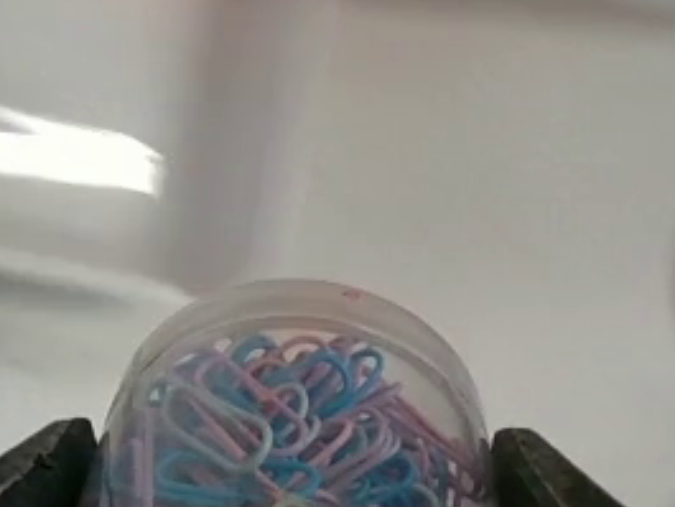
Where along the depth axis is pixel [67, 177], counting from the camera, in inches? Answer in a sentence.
The depth of pixel [67, 177] is 10 in.
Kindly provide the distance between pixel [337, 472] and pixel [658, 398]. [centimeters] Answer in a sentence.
As the crow flies, pixel [337, 472] to pixel [658, 398] is 30 cm.
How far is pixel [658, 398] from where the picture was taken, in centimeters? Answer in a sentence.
In camera coordinates, pixel [658, 398] has a depth of 39 cm.
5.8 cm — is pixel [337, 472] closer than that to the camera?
no
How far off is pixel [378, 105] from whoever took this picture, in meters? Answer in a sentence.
Relative to the camera, pixel [378, 105] sits at a depth of 0.31 m.
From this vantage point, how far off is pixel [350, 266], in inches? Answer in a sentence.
The depth of pixel [350, 266] is 12 in.
